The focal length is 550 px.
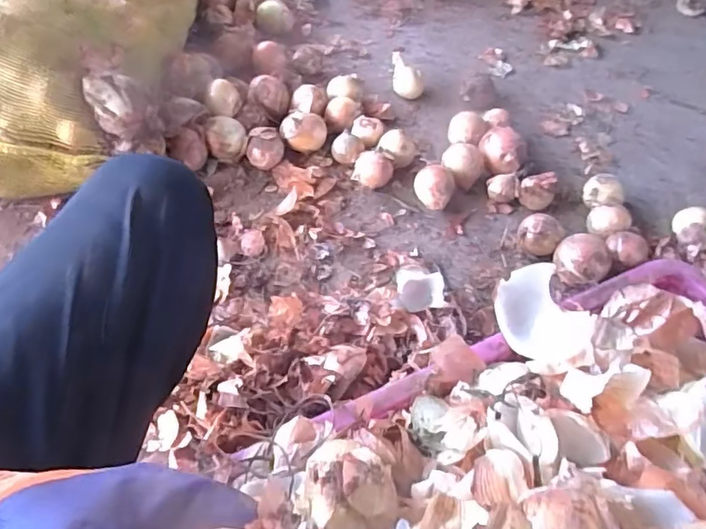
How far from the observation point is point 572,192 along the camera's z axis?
93.8cm

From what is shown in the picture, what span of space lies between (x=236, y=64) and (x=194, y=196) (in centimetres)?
69.0

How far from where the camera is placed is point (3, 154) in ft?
2.546

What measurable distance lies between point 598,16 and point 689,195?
51.8cm

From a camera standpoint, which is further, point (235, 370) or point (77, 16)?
point (77, 16)

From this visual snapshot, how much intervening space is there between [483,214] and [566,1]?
26.52 inches

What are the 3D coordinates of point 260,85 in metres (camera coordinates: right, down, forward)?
(-0.162, -0.312, 0.952)

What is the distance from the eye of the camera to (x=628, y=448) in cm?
29.7

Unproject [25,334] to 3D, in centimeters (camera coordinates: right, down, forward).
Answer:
(-21.8, 4.7, 36.3)

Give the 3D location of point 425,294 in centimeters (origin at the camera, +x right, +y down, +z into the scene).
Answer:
(10.3, 4.2, 77.5)

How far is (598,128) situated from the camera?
1.035 metres

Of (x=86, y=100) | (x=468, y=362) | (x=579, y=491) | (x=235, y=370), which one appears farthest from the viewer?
(x=86, y=100)

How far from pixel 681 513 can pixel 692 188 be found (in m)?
0.843

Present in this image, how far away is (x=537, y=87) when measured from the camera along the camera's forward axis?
110.3 centimetres

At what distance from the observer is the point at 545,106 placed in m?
1.057

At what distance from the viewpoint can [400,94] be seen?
103.8 centimetres

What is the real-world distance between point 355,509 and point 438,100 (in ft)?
2.930

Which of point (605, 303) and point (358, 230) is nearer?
point (605, 303)

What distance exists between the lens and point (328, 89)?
99.6 cm

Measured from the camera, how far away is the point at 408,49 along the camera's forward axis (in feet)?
3.750

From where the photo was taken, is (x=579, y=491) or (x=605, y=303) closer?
(x=579, y=491)

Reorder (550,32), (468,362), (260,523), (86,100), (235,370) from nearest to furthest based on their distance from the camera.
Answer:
(260,523), (468,362), (235,370), (86,100), (550,32)

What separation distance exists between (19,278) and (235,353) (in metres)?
0.316
